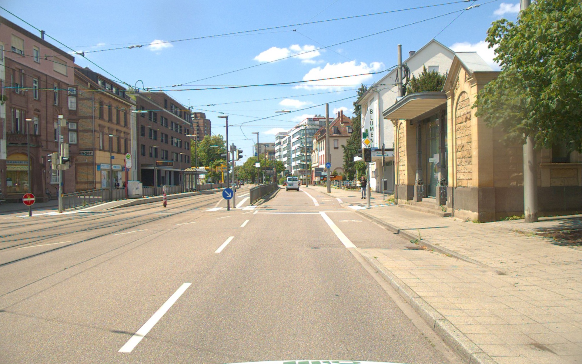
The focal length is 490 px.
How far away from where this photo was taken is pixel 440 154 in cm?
1950

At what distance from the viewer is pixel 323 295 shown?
662cm

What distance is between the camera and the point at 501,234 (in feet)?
40.9

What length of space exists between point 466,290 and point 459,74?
12.0 meters

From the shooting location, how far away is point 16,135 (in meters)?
41.6

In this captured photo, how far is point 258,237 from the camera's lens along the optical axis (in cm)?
1367

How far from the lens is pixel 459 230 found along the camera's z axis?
14.1 metres

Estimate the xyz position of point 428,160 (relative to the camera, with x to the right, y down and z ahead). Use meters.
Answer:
(6.64, -0.86, 24.43)

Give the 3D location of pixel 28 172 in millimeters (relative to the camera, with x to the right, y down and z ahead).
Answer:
(-22773, -525, 41624)

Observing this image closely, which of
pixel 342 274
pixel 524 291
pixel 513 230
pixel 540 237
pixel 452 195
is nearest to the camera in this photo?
pixel 524 291

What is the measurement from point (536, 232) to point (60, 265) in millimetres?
11011

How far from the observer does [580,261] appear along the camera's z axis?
8305 mm

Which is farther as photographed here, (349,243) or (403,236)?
(403,236)

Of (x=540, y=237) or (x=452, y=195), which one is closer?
(x=540, y=237)

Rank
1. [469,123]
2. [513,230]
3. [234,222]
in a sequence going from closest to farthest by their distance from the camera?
[513,230] → [469,123] → [234,222]

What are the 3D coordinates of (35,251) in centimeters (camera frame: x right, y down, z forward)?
(-613, 163, 1152)

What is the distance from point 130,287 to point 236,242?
520 cm

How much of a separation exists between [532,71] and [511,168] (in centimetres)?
515

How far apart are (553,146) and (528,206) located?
5353mm

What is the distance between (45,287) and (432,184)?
60.7ft

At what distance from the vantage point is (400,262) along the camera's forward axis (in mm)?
8905

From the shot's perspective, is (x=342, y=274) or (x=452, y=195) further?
(x=452, y=195)

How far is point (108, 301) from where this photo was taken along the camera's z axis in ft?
20.6
